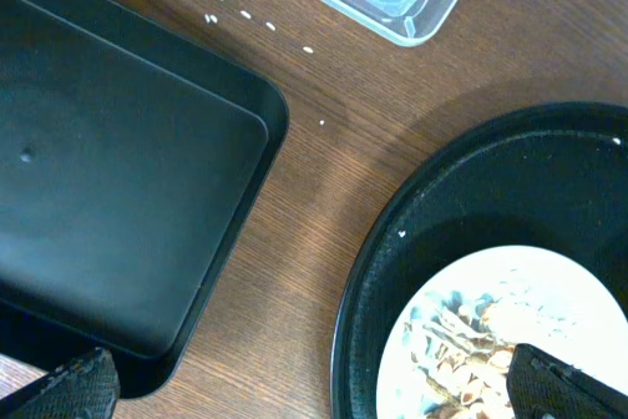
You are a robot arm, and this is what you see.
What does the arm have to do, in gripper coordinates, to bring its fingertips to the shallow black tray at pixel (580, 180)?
Right 19.4 centimetres, then down 2.8 centimetres, then forward 20.9 centimetres.
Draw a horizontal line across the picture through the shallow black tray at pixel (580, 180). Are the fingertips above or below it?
Below.
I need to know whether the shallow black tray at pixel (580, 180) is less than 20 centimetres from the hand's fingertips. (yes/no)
No.
